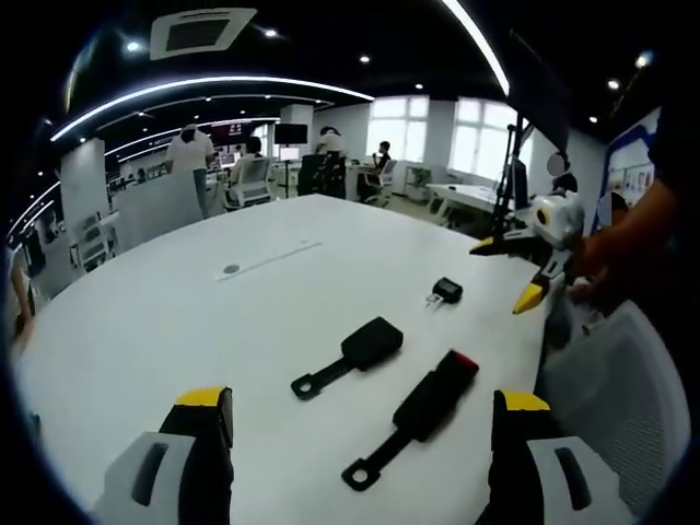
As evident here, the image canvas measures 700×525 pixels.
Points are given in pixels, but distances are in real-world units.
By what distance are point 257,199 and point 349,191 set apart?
1.991m

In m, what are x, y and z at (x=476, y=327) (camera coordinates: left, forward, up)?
(-0.199, 0.354, -0.084)

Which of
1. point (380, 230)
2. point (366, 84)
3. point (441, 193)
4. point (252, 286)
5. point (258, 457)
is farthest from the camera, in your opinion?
point (366, 84)

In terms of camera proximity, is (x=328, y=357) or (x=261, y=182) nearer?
(x=328, y=357)

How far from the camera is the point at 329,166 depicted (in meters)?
2.823

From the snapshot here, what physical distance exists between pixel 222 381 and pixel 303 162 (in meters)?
3.086

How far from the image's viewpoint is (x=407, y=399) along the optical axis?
21.8 cm

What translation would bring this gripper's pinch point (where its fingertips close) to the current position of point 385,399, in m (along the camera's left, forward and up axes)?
(-0.026, 0.127, -0.083)

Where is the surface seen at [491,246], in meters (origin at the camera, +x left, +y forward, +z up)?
(-0.206, 0.317, 0.050)

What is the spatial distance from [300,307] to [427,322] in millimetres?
213

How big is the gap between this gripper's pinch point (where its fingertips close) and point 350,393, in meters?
0.155

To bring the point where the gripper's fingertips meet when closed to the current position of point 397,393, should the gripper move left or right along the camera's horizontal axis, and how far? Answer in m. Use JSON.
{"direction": "right", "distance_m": 0.042}

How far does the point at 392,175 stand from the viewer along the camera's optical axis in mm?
4502

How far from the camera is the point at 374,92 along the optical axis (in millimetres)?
4186

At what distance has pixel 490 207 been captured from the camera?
66.17 inches

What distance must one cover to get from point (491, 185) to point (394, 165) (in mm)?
1907

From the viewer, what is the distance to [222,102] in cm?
370.3

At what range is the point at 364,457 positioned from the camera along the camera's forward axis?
0.592 feet

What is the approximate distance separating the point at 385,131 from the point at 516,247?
528.5cm

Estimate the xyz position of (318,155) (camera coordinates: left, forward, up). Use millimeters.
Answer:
(547, 2732, 1631)

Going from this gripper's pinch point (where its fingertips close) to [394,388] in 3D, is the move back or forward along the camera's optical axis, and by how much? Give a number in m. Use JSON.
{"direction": "forward", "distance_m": 0.142}

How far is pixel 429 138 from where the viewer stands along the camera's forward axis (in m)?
3.897

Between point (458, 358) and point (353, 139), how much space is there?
19.644 feet

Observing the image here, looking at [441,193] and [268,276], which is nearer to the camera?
[268,276]

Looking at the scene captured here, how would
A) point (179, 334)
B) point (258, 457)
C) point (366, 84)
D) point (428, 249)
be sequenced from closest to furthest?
point (258, 457) → point (179, 334) → point (428, 249) → point (366, 84)

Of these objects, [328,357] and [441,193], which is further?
[441,193]

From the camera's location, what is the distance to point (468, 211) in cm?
225.2
